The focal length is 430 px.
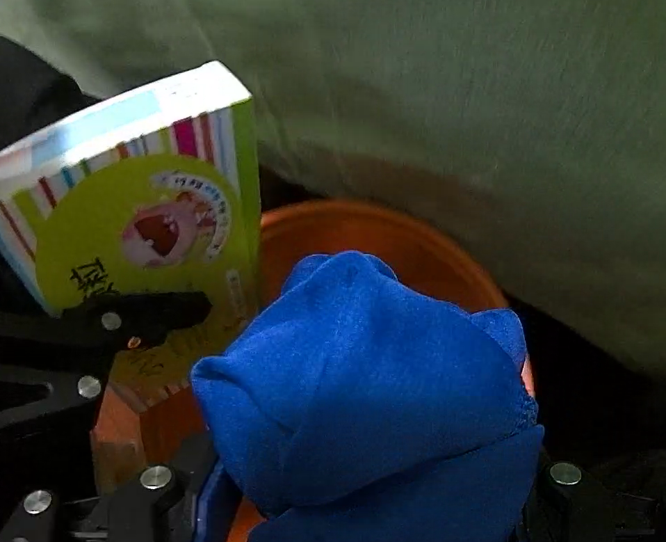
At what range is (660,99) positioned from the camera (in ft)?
0.230

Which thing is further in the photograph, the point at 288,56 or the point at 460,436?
the point at 288,56

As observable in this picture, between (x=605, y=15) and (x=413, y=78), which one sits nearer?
(x=605, y=15)

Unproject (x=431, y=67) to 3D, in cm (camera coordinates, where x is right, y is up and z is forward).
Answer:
(2.8, 6.0, 11.2)

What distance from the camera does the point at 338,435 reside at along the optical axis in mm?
65

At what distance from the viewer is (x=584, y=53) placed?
75 mm

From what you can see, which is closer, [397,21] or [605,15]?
[605,15]

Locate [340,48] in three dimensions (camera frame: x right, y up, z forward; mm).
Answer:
(1, 73, 127)

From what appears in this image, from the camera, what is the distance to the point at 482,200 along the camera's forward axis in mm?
161

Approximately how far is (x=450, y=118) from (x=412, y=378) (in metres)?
0.093

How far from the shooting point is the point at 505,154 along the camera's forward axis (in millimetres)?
128

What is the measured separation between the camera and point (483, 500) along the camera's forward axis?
0.065 m

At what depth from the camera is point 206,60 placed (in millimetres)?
175

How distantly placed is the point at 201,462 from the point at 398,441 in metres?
0.043

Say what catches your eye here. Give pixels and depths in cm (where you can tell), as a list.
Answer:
- orange bin [408, 245]
- crumpled blue cloth [373, 412]: 6.7 cm

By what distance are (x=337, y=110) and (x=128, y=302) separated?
106mm

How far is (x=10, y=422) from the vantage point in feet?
0.265

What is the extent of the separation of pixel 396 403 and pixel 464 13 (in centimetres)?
9.0
